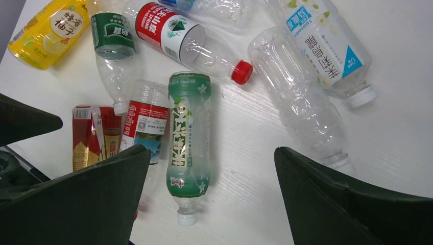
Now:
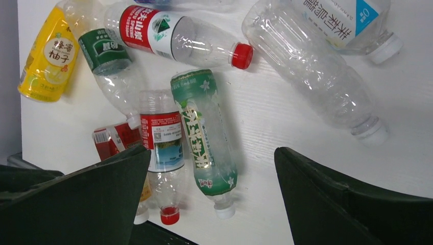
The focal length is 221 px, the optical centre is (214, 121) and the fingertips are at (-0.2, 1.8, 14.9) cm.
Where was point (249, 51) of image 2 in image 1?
[250, 69]
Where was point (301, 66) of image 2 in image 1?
[292, 92]
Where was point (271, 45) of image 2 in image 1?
[271, 68]
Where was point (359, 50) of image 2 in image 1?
[341, 94]
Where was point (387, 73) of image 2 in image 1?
[360, 120]
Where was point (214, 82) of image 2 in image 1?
[210, 89]
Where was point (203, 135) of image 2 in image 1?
[188, 134]
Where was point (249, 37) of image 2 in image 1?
[253, 57]
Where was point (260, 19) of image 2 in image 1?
[266, 44]
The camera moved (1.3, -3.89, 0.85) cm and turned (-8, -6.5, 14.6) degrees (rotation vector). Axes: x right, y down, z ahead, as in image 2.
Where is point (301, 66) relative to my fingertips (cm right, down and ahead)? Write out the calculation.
In image 1: (292, 92)
Lens distortion: small
Corrected for the turn = (292, 92) rotated by (8, 6.5, -14.6) degrees = (310, 34)
Disparity in y = 34 - 66 = -32 px
Pixels from centre = 34 - 121 = -87 px
Depth = (focal length · move down - pixels from centre · move ahead) / disparity = (221 · (-3.89) - (-87) · 0.85) / (-32) = (-859.69 - (-73.95)) / (-32) = -785.74 / (-32) = 24.6 cm
Right of the camera = (x - centre x) · depth / focal length = (301 - 214) · 24.6 / 221 = 9.7 cm
Down from the camera = (y - centre y) · depth / focal length = (66 - 121) · 24.6 / 221 = -6.1 cm
Offset = (right, down, depth) - fingertips = (9.7, -6.1, 24.6) - (-0.2, 1.8, 14.9) = (9.9, -7.9, 9.7) cm
Between the fingers? no
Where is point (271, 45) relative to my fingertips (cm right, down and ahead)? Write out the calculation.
In image 1: (271, 68)
Lens distortion: small
Corrected for the turn = (271, 68) rotated by (8, 6.5, -14.6) degrees = (281, 14)
Disparity in y = 14 - 45 = -31 px
Pixels from centre = 14 - 121 = -107 px
Depth = (focal length · move down - pixels from centre · move ahead) / disparity = (221 · (-3.89) - (-107) · 0.85) / (-31) = (-859.69 - (-90.95)) / (-31) = -768.74 / (-31) = 24.8 cm
Right of the camera = (x - centre x) · depth / focal length = (271 - 214) · 24.8 / 221 = 6.4 cm
Down from the camera = (y - centre y) · depth / focal length = (45 - 121) · 24.8 / 221 = -8.5 cm
Offset = (right, down, depth) - fingertips = (6.4, -8.5, 24.8) - (-0.2, 1.8, 14.9) = (6.6, -10.3, 9.9) cm
Between the fingers? no
